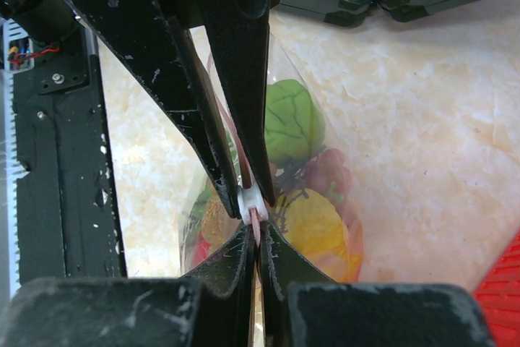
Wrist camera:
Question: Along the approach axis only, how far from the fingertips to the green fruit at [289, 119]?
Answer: 11.6 cm

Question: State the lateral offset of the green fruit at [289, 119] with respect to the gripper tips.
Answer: 2.2 cm to the right

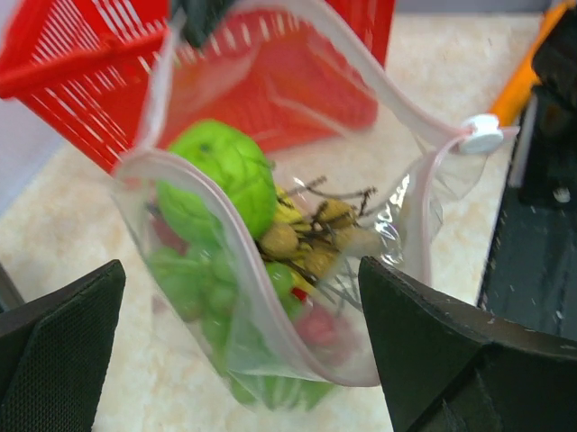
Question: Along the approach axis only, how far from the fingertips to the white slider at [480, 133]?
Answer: 4.1 cm

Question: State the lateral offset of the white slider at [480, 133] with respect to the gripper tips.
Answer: 9.2 cm to the right

